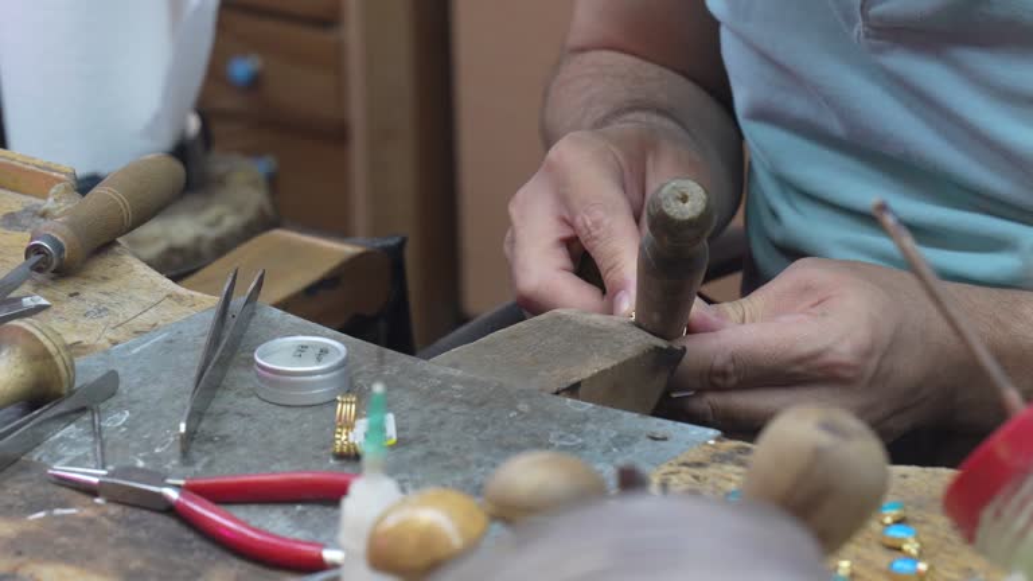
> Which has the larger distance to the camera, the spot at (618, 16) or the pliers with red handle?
the spot at (618, 16)
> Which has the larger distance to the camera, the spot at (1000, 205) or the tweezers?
the spot at (1000, 205)
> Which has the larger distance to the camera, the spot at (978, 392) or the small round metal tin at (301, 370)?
the spot at (978, 392)
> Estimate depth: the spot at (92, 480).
807 millimeters
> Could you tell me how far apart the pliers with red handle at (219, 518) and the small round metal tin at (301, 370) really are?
111 millimeters
